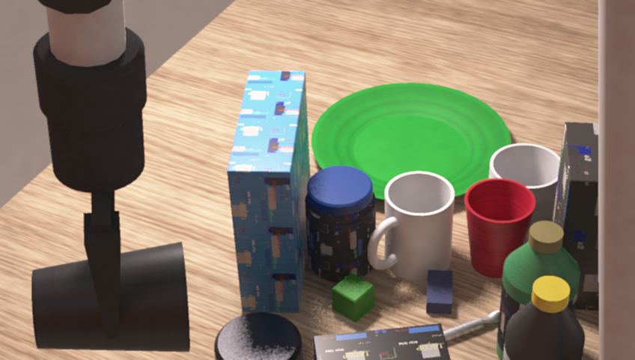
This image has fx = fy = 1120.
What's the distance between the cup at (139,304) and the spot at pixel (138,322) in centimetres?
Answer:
Around 1.3cm.
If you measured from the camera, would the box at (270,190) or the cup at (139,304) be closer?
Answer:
Looks like the cup.
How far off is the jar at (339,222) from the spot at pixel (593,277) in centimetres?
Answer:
I get 25.8cm.
